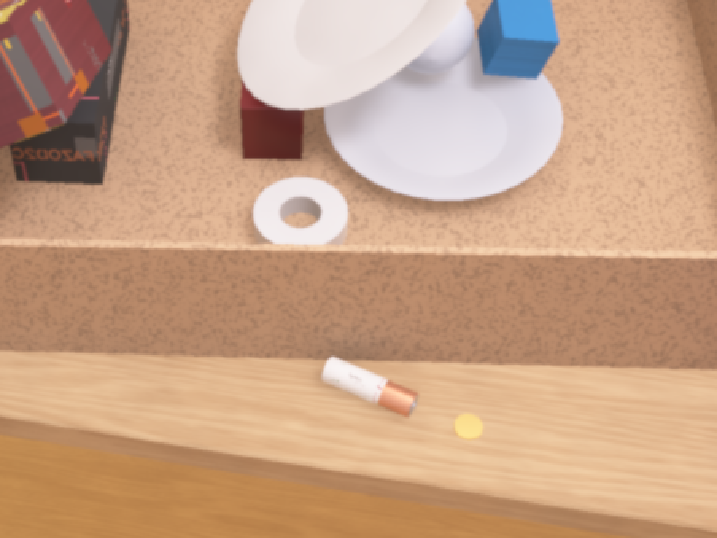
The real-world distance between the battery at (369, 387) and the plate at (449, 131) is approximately 260 mm.
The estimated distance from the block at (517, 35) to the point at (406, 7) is 108 mm.
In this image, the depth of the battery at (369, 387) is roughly 833 mm.
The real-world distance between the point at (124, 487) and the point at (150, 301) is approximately 775 mm.
